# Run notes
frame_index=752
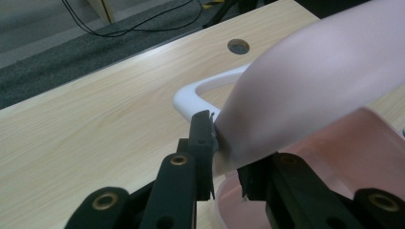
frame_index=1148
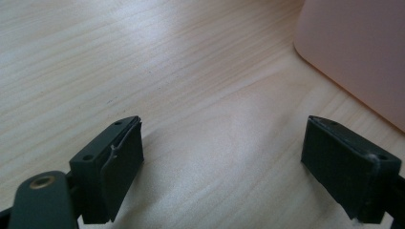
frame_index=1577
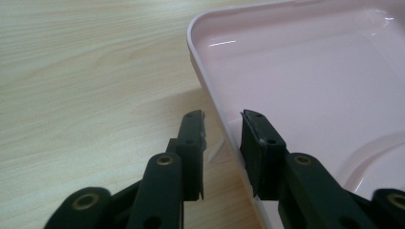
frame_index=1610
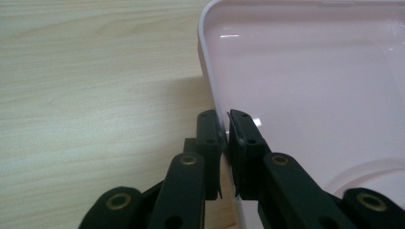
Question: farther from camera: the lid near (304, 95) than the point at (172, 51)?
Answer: No.

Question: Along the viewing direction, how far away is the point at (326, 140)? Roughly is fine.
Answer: 19 cm.

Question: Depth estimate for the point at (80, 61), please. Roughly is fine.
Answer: 19 cm.

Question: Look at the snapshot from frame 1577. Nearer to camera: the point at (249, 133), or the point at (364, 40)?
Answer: The point at (249, 133).

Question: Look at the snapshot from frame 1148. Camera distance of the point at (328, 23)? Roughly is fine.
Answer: 11 cm.

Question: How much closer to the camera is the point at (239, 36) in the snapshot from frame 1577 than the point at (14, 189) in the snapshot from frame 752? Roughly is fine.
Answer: 10 cm.

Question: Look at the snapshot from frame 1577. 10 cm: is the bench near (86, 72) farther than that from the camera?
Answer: Yes.

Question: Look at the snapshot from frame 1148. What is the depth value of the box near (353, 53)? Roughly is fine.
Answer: 11 cm.

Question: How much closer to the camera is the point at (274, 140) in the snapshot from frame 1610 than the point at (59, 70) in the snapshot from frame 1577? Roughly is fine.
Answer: 3 cm.

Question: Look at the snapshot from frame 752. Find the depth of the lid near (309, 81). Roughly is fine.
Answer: 6 cm.

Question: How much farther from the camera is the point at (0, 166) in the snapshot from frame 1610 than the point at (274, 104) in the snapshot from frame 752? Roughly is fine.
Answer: 11 cm.

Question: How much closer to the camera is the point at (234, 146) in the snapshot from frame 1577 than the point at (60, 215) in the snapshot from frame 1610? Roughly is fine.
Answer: 7 cm.

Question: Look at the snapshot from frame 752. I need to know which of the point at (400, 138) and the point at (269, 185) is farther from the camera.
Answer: The point at (400, 138).

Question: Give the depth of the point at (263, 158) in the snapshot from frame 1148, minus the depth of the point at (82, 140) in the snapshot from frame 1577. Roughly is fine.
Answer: -9 cm.

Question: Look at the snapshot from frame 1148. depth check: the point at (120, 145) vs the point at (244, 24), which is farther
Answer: The point at (244, 24).

